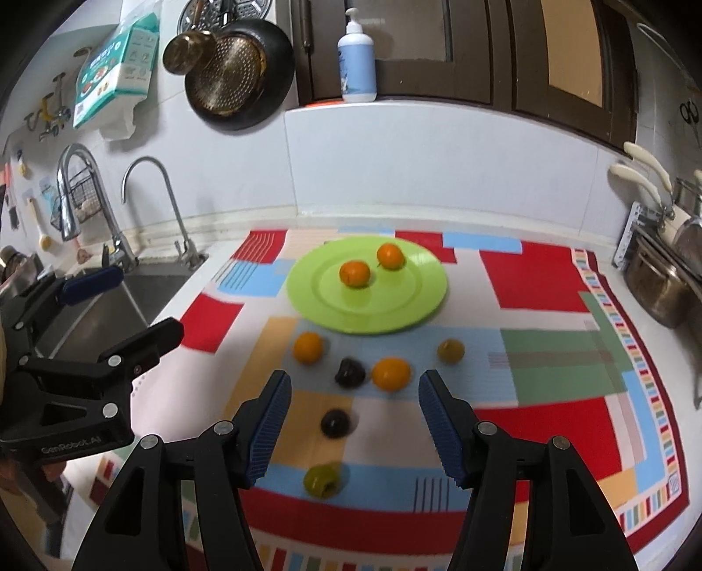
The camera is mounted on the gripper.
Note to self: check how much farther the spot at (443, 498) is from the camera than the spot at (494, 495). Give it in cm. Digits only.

12.0

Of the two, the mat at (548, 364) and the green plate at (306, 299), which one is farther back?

green plate

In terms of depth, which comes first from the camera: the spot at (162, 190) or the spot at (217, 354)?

spot at (217, 354)

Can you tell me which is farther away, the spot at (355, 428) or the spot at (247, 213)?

spot at (247, 213)

